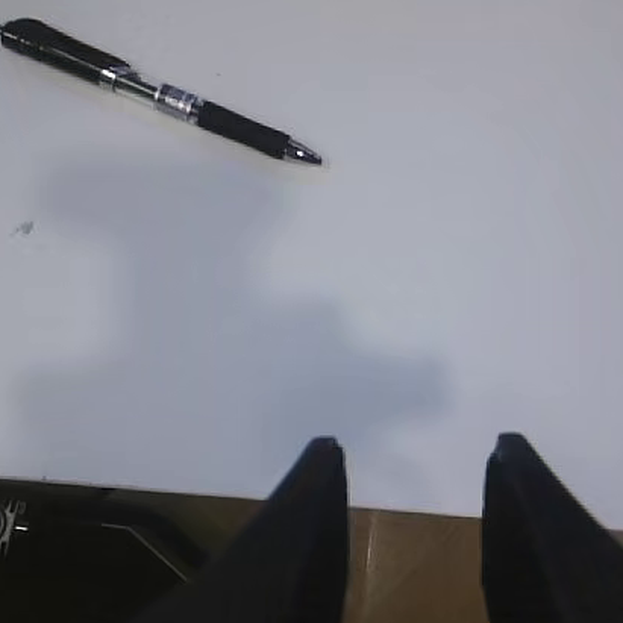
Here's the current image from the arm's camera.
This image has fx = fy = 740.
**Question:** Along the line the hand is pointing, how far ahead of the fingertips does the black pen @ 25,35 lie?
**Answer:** 23 centimetres.

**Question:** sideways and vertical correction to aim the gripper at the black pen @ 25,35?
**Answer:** Left: 15 centimetres; up: 5 centimetres.

